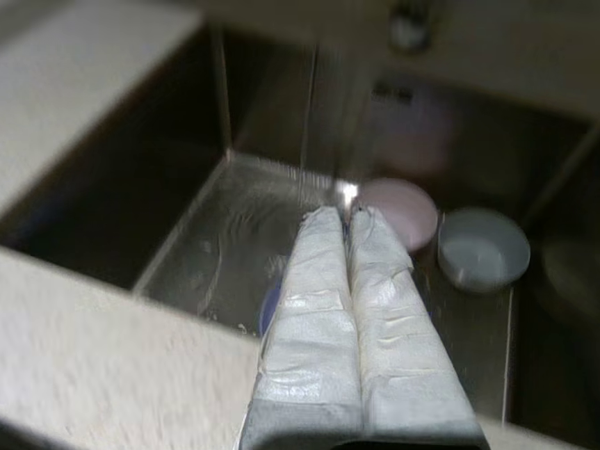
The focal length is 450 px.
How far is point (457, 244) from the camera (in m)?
0.633
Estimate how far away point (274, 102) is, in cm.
63.8
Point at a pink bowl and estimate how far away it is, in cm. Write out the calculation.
Pixel: (406, 209)
Edge pixels: (375, 179), (432, 237)
Span in the image = sqrt((432 - 375)^2 + (237 - 179)^2) = 81 px
True span ≈ 11.9 cm
Distance = focal length * true span / span in the image = 450 * 11.9 / 81 = 66.1 cm
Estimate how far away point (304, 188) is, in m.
0.706
